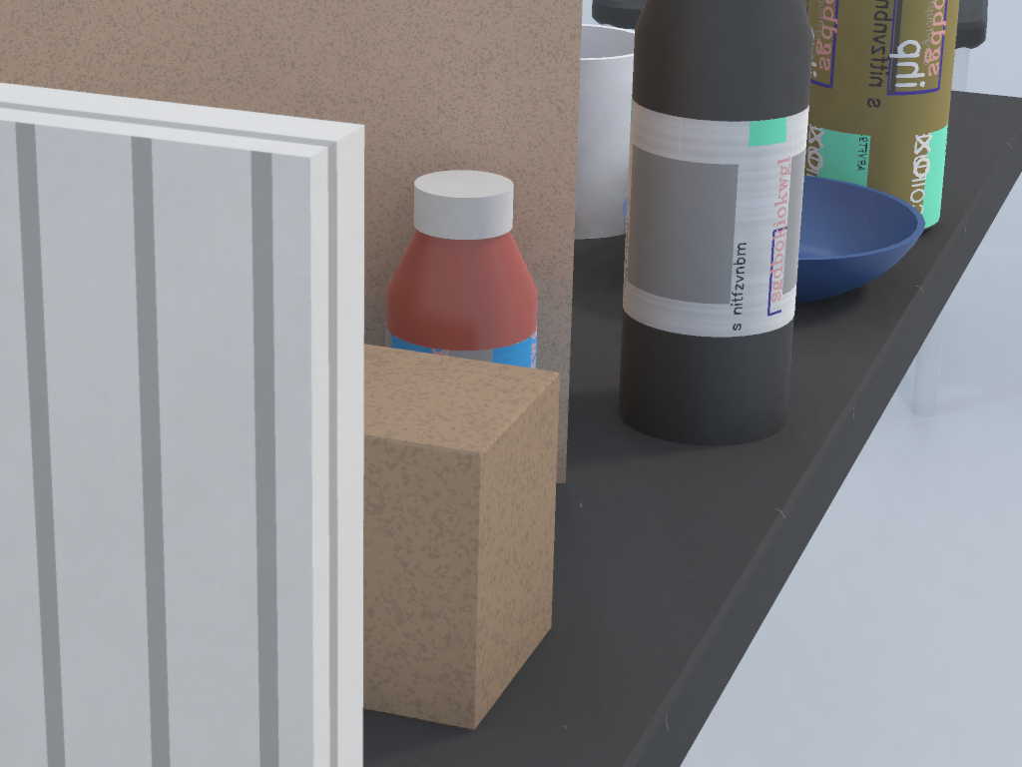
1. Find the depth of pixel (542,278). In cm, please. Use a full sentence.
From where the picture was taken, pixel (542,278) is about 77 cm away.
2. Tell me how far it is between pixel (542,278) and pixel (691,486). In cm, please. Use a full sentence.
distance from pixel (542,278) to pixel (691,486) is roughly 9 cm
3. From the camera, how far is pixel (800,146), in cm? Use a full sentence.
Along the camera's viewing axis, pixel (800,146) is 81 cm out.
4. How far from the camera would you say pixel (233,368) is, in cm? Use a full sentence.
From the lens, pixel (233,368) is about 36 cm away.
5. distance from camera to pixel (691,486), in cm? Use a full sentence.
The distance between the lens and pixel (691,486) is 79 cm.
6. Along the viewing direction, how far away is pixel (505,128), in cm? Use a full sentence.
Pixel (505,128) is at a depth of 75 cm.
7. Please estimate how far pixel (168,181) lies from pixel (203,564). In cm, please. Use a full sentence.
From pixel (168,181) to pixel (203,564) it is 6 cm.
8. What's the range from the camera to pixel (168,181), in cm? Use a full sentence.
In this image, the depth of pixel (168,181) is roughly 35 cm.
